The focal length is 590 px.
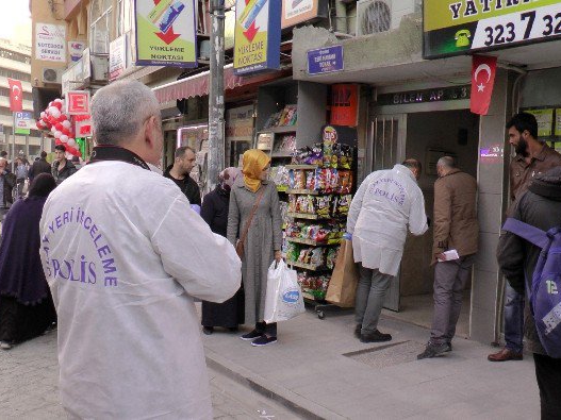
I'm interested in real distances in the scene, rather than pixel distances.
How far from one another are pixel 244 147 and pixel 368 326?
5.11 m

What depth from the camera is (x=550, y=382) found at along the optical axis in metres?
2.89

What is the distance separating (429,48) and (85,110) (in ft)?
38.6

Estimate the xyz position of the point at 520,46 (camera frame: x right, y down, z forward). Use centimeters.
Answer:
(191, -131, 465)

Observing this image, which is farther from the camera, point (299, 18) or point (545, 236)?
point (299, 18)

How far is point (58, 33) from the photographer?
2313cm

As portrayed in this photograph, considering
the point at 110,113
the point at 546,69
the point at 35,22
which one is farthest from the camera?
the point at 35,22

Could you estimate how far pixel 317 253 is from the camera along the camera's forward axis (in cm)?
713

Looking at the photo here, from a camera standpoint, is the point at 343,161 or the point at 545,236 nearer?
the point at 545,236

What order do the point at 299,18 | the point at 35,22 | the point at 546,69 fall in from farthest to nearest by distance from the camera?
1. the point at 35,22
2. the point at 299,18
3. the point at 546,69

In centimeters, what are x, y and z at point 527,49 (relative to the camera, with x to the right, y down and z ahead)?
(205, -134, 484)

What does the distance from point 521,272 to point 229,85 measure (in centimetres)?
608

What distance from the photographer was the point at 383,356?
18.6 feet

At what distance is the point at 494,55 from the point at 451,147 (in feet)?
9.63

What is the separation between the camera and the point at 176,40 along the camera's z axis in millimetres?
9349

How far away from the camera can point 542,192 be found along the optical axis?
2.92 meters

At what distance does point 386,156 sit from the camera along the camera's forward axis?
7.53 metres

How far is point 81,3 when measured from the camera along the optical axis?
911 inches

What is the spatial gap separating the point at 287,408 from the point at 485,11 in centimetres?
357

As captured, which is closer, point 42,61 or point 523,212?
point 523,212

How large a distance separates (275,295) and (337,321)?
1.49m

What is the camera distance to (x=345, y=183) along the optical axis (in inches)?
284

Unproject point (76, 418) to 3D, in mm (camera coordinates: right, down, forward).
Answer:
(-695, 711, 2034)
